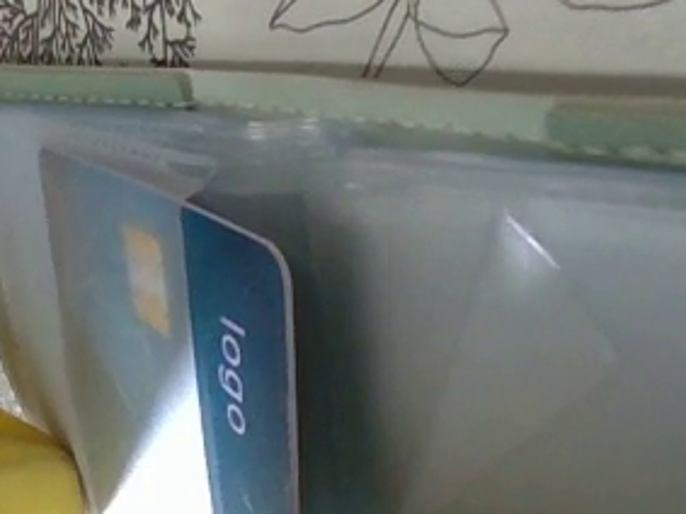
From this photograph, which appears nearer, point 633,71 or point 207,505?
point 633,71

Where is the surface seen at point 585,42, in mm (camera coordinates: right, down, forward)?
(19, -17, 75)

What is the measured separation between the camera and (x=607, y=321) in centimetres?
7.9

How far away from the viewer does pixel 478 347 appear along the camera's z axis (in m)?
0.09

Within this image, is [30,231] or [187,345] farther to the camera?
[30,231]

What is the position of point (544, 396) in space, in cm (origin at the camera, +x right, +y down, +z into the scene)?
(1.8, 1.2, 8.6)

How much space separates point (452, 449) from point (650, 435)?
0.069 ft

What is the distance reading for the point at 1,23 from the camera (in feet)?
0.41

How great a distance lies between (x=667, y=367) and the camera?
0.253 feet

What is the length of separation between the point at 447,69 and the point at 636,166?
0.02 m

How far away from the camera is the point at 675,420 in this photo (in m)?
0.08

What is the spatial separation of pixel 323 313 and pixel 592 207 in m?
0.03

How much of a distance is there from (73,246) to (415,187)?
54 millimetres

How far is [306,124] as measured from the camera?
9.4 cm

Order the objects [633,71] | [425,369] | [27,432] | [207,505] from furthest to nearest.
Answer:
[27,432]
[207,505]
[425,369]
[633,71]

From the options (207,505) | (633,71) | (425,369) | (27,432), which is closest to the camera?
(633,71)

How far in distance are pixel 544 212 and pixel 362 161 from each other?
0.062 feet

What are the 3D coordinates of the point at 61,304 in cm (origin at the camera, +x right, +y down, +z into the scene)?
(-3.9, 0.7, 12.8)

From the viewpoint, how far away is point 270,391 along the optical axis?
0.09 m

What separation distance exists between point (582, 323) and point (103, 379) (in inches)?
2.79

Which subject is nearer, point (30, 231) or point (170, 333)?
point (170, 333)

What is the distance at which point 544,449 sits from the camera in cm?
8.7

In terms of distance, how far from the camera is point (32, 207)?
0.13m
